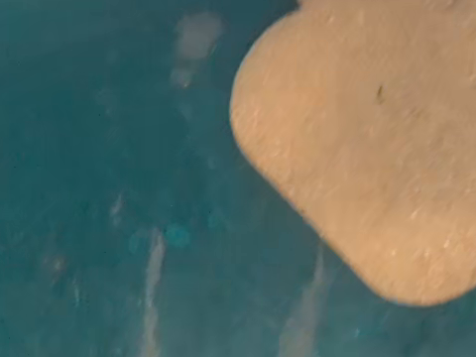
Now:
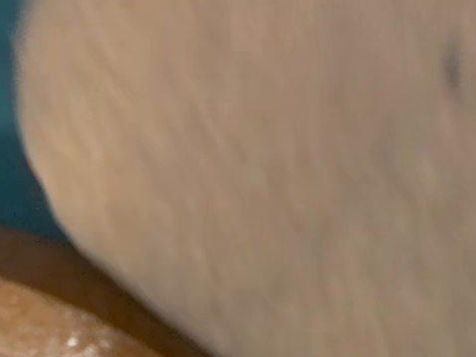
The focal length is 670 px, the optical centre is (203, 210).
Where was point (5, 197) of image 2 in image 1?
[214, 132]
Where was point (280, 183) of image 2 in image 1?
[322, 125]
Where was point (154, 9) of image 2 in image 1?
[284, 59]
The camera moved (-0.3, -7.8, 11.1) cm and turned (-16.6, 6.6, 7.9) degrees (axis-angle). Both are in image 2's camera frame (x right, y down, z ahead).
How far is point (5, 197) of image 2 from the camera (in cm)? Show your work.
Match in image 1: (214, 132)
Lens distortion: small, but non-square pixels can throw off triangulation
Depth ~ 8.2 cm
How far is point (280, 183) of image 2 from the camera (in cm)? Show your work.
Match in image 1: (322, 125)
Lens distortion: small, but non-square pixels can throw off triangulation
Depth ~ 7.1 cm
